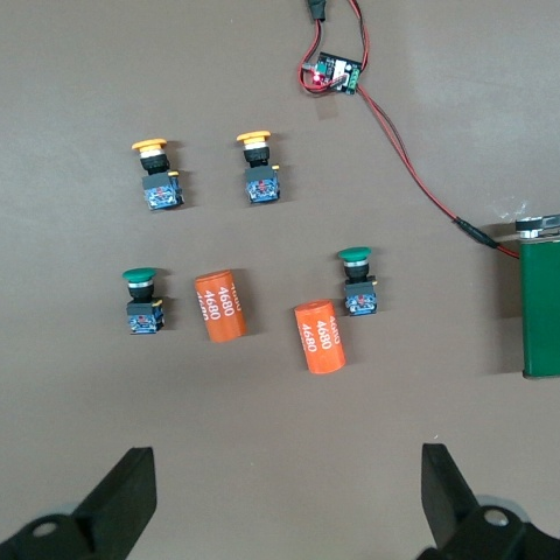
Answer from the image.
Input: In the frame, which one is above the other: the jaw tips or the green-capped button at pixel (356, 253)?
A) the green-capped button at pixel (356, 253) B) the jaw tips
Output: A)
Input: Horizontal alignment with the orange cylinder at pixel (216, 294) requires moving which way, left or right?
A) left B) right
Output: A)
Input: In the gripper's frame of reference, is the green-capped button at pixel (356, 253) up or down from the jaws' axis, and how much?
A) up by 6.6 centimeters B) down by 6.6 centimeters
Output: A)
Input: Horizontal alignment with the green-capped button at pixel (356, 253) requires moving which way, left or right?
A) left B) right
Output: B)
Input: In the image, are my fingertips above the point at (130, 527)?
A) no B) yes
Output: B)
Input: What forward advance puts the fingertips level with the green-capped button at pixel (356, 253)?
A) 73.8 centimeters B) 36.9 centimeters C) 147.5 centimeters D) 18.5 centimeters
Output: B)
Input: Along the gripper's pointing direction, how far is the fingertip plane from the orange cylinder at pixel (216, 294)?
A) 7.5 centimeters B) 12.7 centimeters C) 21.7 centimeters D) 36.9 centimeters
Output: D)
